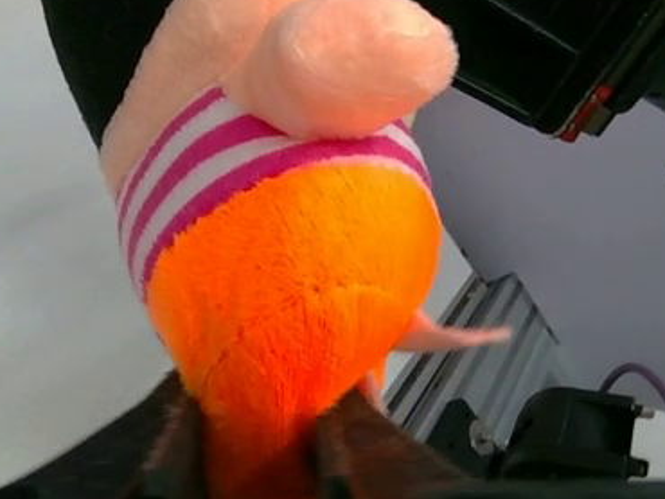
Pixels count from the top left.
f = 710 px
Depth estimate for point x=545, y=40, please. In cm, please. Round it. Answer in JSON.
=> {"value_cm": 21}
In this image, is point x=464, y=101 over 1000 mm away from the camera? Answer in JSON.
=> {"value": false}
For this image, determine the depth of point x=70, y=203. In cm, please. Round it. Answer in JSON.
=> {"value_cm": 38}
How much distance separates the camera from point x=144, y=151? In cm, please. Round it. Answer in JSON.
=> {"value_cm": 13}
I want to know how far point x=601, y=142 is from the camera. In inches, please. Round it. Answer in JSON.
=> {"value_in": 25}
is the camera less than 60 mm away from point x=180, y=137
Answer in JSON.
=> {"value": false}
